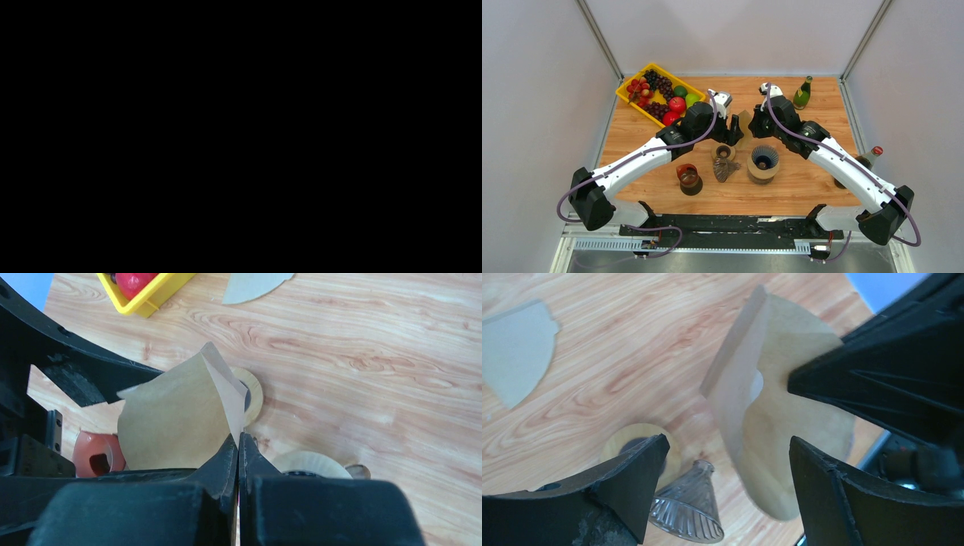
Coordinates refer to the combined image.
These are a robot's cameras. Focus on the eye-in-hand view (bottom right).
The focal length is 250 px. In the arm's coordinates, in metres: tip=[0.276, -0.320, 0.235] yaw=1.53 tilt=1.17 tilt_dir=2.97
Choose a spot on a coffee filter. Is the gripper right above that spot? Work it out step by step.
Coffee filter: pixel (772, 438)
Spot straight below the gripper: (682, 459)
Gap right in the image ≈ 0.024 m
Gap up in the image ≈ 0.001 m
Image right, in the arm's axes = (cos(yaw), sin(yaw)) = (cos(1.53), sin(1.53)) = (0.041, 0.999)
Image up, in the arm's axes = (-sin(yaw), cos(yaw)) = (-0.999, 0.041)
Move = gap right · image right + gap up · image up = 0.024 · (0.041, 0.999) + 0.001 · (-0.999, 0.041) = (0.000, 0.024) m
Target = tip + move = (0.276, -0.320) + (0.000, 0.024) = (0.276, -0.296) m
Distance to move = √(0.000² + 0.024²) = 0.024 m
Lined up (within 0.02 m)? 0.024 ≥ 0.02, so no
